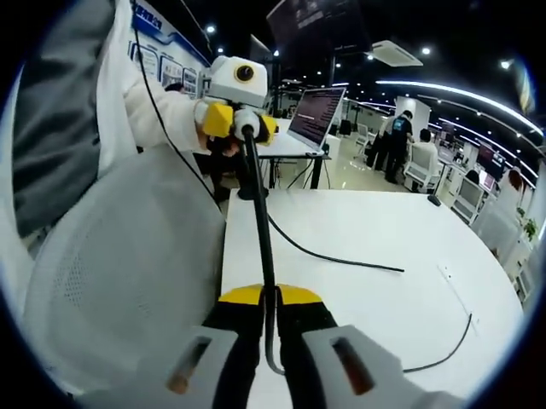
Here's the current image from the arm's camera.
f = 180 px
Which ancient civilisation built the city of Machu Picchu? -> Machu Picchu was built by the Inca in the fifteenth century.
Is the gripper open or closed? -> The gripper looks nearly closed, with its fingertips close together around a dark cable.
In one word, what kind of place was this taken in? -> Office
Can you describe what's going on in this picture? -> A gripper with black and yellow fingertips is held over a white table with dark cables on it. Behind the table there is a white and yellow device, an open laptop and a grey chair. Several people are further back in a large room with a dark ceiling and bright strip lights.
am i right that the spot at (316, 210) is further from camera than the spot at (374, 245)
Format: JSON -> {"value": true}
The point located at (247, 125) closer than the spot at (290, 234)? Format: JSON -> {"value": true}
